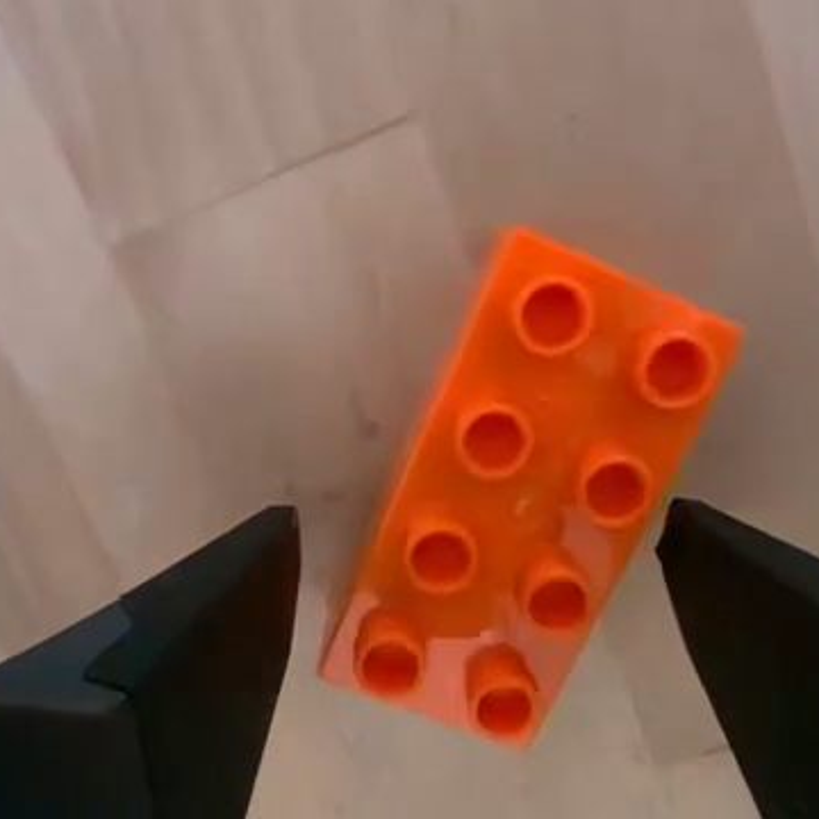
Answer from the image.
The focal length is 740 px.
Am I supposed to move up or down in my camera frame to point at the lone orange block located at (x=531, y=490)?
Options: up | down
up

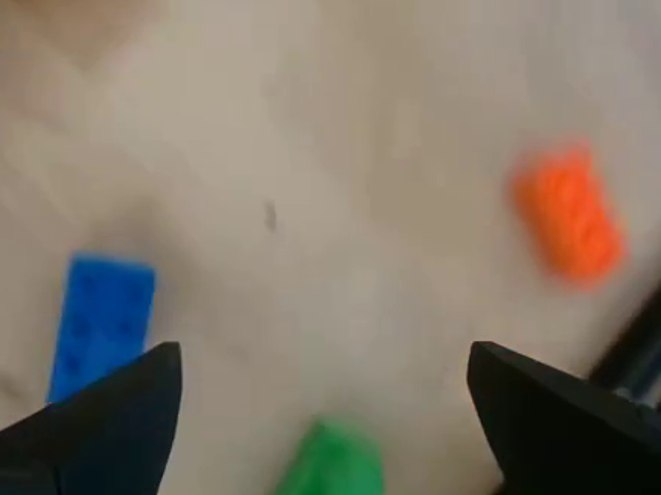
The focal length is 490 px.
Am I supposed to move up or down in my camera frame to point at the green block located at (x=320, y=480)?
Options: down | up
down

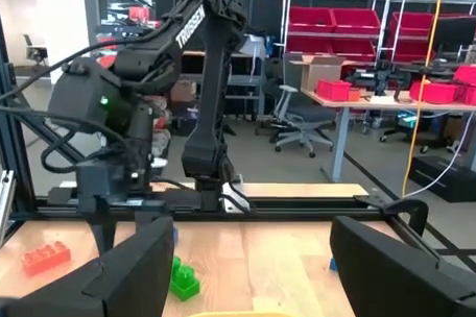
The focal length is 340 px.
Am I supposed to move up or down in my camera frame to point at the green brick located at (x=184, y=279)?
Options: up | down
down

